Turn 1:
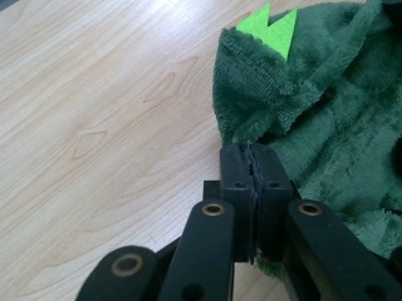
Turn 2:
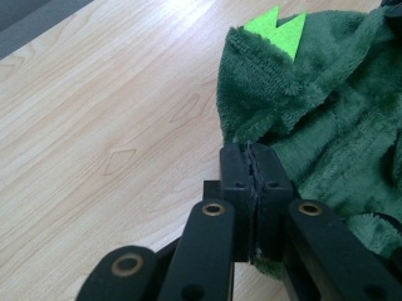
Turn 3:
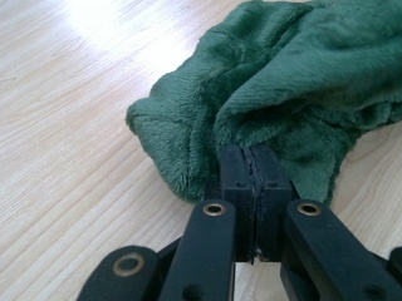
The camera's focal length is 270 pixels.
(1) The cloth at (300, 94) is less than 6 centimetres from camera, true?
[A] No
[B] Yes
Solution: A
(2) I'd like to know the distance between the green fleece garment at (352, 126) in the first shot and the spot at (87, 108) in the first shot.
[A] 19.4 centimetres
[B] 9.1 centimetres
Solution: A
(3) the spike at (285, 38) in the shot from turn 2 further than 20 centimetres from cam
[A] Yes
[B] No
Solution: B
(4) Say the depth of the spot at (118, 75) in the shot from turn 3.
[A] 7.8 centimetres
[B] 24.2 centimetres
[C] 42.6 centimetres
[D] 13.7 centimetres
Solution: B
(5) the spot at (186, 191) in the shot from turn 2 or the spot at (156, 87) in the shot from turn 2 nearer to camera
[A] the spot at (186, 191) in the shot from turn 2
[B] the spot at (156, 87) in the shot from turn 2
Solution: A
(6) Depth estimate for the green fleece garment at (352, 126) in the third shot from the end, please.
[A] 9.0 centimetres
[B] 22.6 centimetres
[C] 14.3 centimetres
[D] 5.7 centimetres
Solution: C
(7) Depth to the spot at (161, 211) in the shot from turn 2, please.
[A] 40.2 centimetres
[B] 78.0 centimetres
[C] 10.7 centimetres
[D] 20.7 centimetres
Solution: D
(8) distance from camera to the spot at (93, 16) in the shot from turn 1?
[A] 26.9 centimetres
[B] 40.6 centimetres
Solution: A
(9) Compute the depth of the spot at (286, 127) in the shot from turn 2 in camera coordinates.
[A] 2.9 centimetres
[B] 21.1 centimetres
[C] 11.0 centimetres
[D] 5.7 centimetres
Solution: C
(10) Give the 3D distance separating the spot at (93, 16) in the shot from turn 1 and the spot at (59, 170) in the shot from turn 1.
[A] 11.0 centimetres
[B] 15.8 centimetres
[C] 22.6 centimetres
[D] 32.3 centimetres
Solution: B
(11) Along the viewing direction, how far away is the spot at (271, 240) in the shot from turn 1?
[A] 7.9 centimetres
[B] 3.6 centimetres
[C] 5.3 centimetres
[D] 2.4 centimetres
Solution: A
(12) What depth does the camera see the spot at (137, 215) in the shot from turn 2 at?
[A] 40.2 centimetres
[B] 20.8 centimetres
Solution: B
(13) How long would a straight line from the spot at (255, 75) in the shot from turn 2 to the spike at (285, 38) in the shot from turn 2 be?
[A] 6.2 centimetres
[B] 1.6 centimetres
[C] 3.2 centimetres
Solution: C
